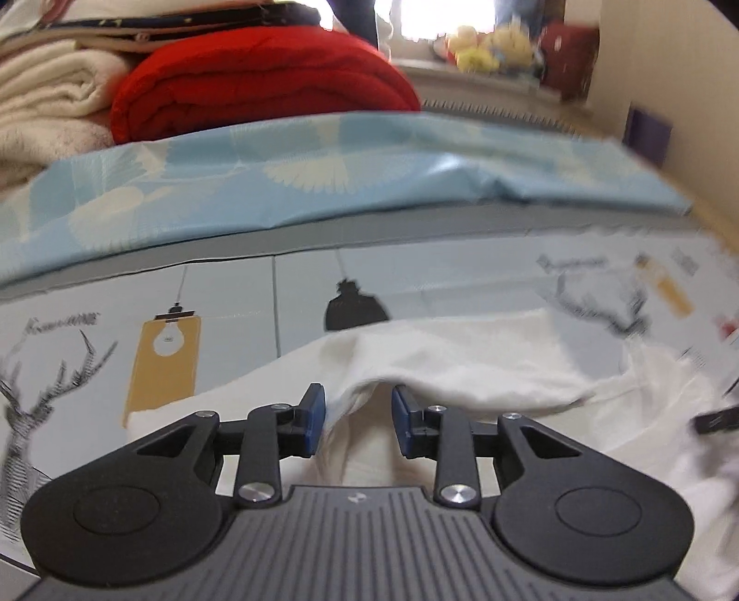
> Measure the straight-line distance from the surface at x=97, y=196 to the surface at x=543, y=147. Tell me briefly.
Looks like 917 mm.
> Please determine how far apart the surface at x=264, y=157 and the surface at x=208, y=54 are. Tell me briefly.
I get 213 mm.
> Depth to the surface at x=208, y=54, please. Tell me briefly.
Around 399 mm.
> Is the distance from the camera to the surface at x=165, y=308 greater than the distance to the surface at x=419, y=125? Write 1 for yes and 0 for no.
0
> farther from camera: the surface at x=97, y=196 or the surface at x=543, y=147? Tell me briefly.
Probably the surface at x=543, y=147.
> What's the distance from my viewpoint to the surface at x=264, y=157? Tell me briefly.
Its depth is about 510 mm.
